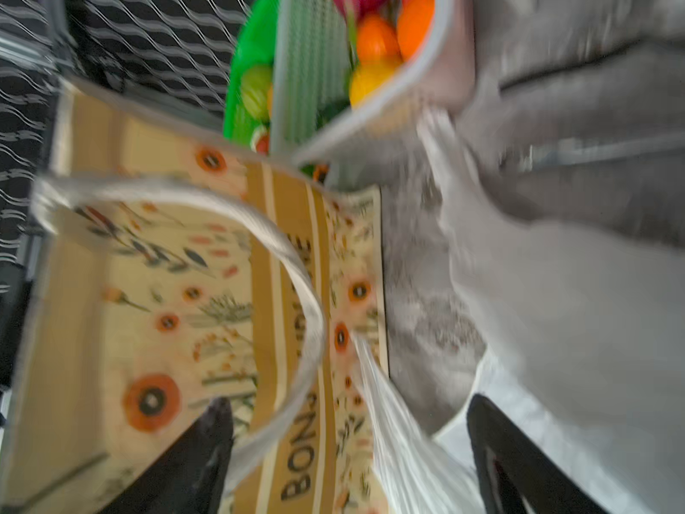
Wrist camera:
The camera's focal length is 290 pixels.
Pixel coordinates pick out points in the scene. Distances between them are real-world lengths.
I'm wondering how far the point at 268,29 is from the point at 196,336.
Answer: ~589 mm
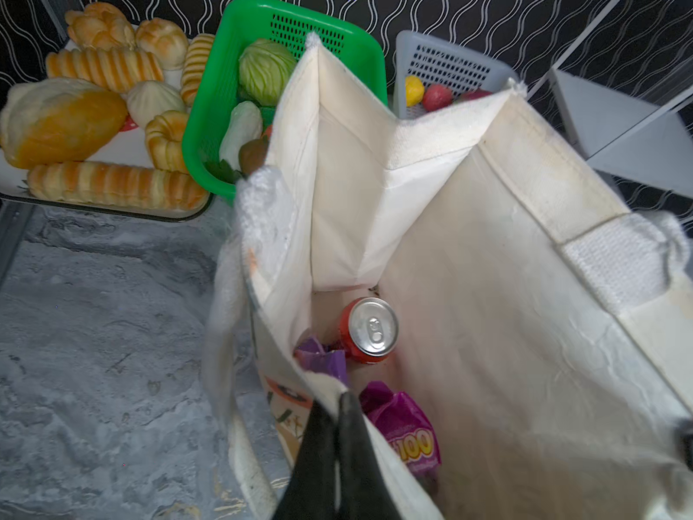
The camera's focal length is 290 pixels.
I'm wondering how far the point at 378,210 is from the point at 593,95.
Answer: ~560 mm
